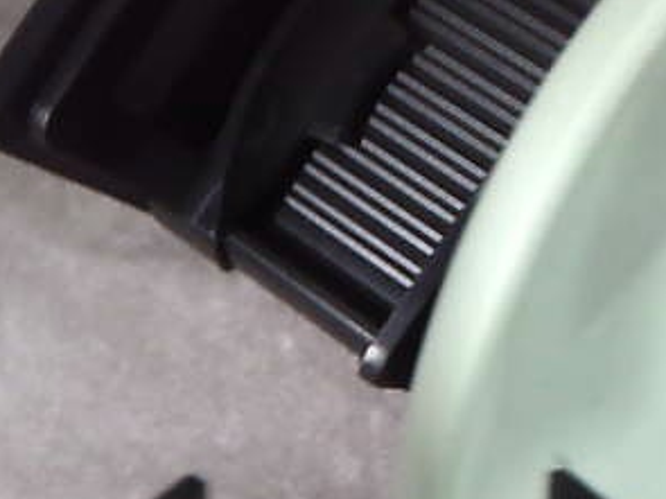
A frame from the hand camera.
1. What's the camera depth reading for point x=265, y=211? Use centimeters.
25.4 centimeters.
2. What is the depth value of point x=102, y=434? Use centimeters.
27.5 centimeters.
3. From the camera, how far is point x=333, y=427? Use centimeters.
26.0 centimeters.
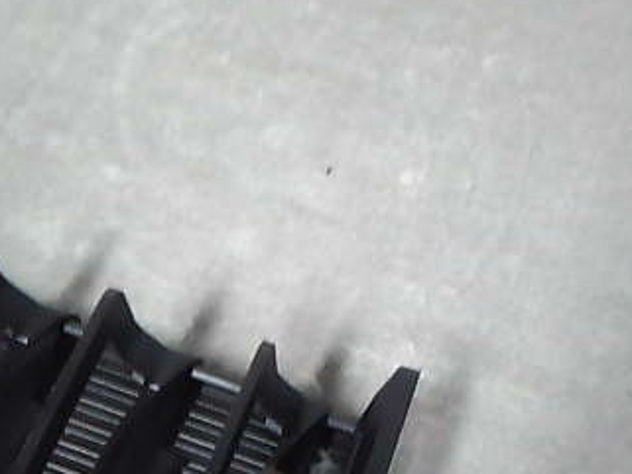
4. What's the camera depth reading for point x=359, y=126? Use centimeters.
44.9 centimeters.
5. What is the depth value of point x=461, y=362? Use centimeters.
38.7 centimeters.
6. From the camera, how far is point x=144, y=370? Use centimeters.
34.7 centimeters.
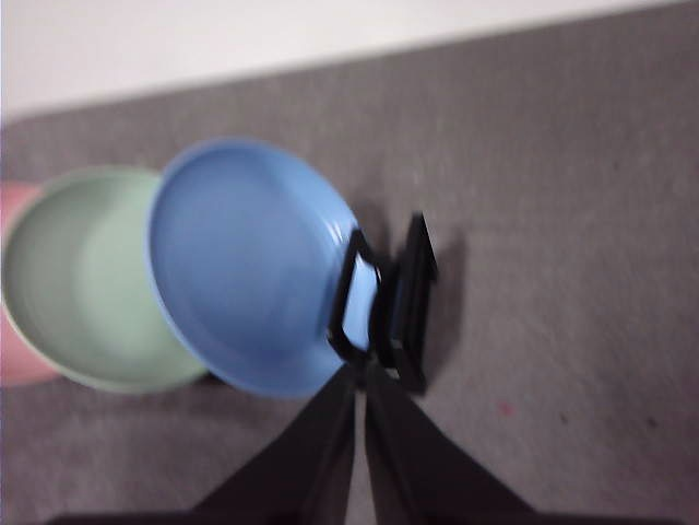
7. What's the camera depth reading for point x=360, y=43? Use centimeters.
70.6 centimeters.
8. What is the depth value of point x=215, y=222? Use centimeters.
35.9 centimeters.
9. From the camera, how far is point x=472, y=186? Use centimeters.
48.7 centimeters.
